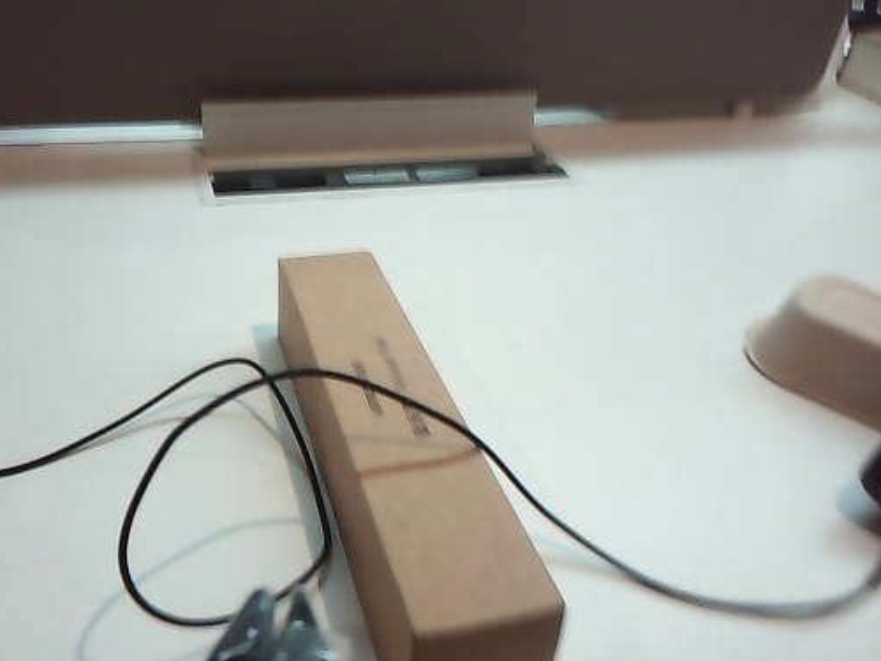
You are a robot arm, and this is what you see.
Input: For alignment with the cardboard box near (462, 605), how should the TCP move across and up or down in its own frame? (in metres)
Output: 0.049 m right; 0.183 m down
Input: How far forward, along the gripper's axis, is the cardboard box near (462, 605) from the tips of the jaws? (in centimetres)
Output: about 15.6 cm
